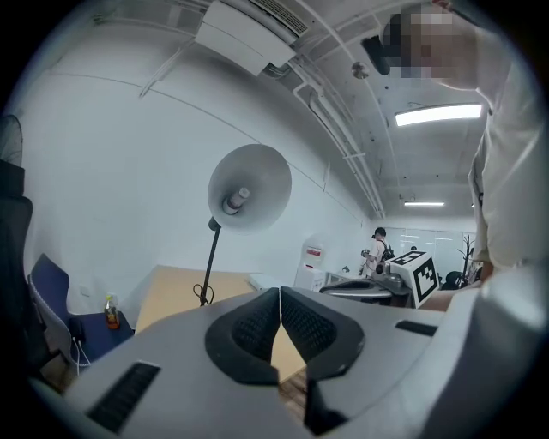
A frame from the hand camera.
farther from viewpoint pixel <340, 166> vs pixel <321, 227>: pixel <340, 166>
pixel <367, 207> depth (m): 4.0
Distance (pixel <225, 134>, pixel <357, 177>) (m): 2.6
sensor-to-pixel <244, 237> distance (m): 1.3
pixel <244, 237> to pixel <302, 201> straight line (m): 1.0
